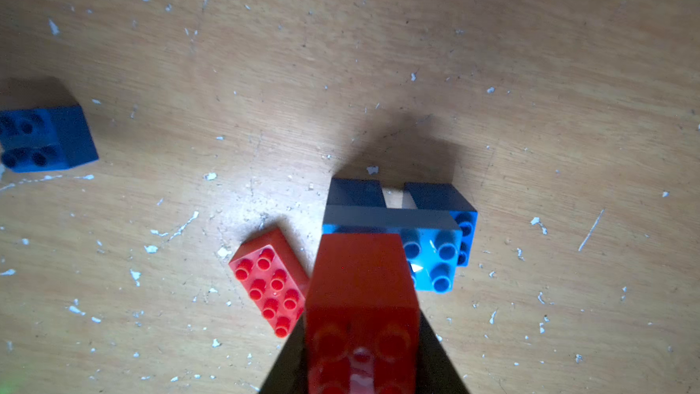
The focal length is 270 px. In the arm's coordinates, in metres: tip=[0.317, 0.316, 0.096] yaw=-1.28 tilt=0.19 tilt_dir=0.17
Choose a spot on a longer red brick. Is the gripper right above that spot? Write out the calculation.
Longer red brick: pixel (269, 291)
Where the gripper would land: (354, 324)
Offset right in the picture ≈ -0.052 m
Offset up in the picture ≈ -0.042 m (as if seen from straight overhead; perspective puts the point's pixel above the landing spot)
Picture right, in the arm's axes = (cos(yaw), sin(yaw)) = (cos(-1.28), sin(-1.28)) = (0.287, -0.958)
Picture up, in the arm's axes = (-sin(yaw), cos(yaw)) = (0.958, 0.287)
Move = offset right × picture right + offset up × picture up = -0.052 × (0.287, -0.958) + (-0.042) × (0.958, 0.287) = (-0.055, 0.038) m
New position = tip + move = (0.317, 0.316) + (-0.055, 0.038) = (0.262, 0.354) m
Distance to move = √((-0.055)² + 0.038²) = 0.067 m
Lined up (within 0.02 m)? 0.067 ≥ 0.02, so no
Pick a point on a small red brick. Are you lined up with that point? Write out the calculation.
Small red brick: pixel (363, 307)
Where the gripper would land: (354, 324)
Offset right in the picture ≈ 0.002 m
Offset up in the picture ≈ 0.025 m
Picture right, in the arm's axes = (cos(yaw), sin(yaw)) = (cos(-1.28), sin(-1.28)) = (0.287, -0.958)
Picture up, in the arm's axes = (-sin(yaw), cos(yaw)) = (0.958, 0.287)
Move = offset right × picture right + offset up × picture up = 0.002 × (0.287, -0.958) + 0.025 × (0.958, 0.287) = (0.025, 0.005) m
New position = tip + move = (0.317, 0.316) + (0.025, 0.005) = (0.342, 0.321) m
Distance to move = √(0.025² + 0.005²) = 0.025 m
Lined up (within 0.02 m)? 0.025 ≥ 0.02, so no
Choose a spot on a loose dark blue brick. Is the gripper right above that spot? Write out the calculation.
Loose dark blue brick: pixel (42, 139)
Where the gripper would land: (354, 324)
Offset right in the picture ≈ -0.164 m
Offset up in the picture ≈ 0.050 m
Picture right, in the arm's axes = (cos(yaw), sin(yaw)) = (cos(-1.28), sin(-1.28)) = (0.287, -0.958)
Picture up, in the arm's axes = (-sin(yaw), cos(yaw)) = (0.958, 0.287)
Move = offset right × picture right + offset up × picture up = -0.164 × (0.287, -0.958) + 0.050 × (0.958, 0.287) = (0.001, 0.171) m
New position = tip + move = (0.317, 0.316) + (0.001, 0.171) = (0.318, 0.487) m
Distance to move = √(0.001² + 0.171²) = 0.171 m
Lined up (within 0.02 m)? 0.171 ≥ 0.02, so no
